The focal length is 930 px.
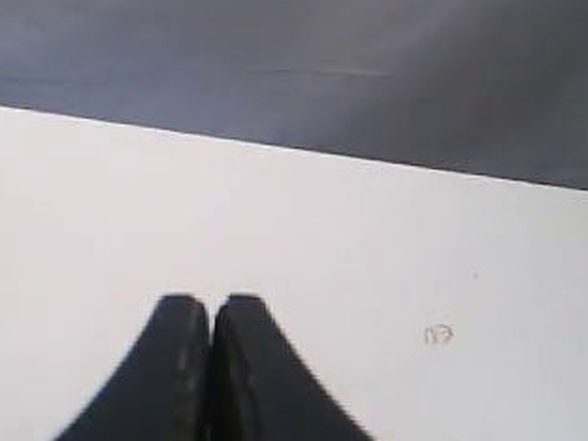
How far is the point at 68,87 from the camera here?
1286mm

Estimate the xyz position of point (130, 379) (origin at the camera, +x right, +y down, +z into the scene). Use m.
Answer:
(-0.016, 0.016, 0.093)

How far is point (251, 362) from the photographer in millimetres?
98

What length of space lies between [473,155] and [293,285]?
81.0 centimetres

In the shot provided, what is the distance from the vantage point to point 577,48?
3.880ft

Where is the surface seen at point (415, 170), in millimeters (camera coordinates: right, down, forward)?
(80, -33, 623)

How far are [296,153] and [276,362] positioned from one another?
531mm

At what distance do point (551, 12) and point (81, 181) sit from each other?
74.5 cm

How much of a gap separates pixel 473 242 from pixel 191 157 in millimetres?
189

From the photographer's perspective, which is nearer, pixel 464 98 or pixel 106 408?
pixel 106 408

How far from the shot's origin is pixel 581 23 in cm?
115.9

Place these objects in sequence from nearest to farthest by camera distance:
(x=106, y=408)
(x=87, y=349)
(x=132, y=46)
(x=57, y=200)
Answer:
(x=106, y=408), (x=87, y=349), (x=57, y=200), (x=132, y=46)

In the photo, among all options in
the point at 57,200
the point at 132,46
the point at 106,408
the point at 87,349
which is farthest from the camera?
the point at 132,46

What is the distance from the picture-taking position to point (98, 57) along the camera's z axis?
1244 millimetres

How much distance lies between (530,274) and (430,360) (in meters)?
0.09

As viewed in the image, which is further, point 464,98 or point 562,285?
point 464,98

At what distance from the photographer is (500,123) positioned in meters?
1.27

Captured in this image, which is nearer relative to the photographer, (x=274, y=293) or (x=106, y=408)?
(x=106, y=408)

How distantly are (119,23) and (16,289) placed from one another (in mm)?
731

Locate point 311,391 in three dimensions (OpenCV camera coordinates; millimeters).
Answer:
(2, 17, 94)

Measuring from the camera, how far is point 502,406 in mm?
512

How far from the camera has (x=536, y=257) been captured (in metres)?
0.58

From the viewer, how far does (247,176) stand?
2.001 ft
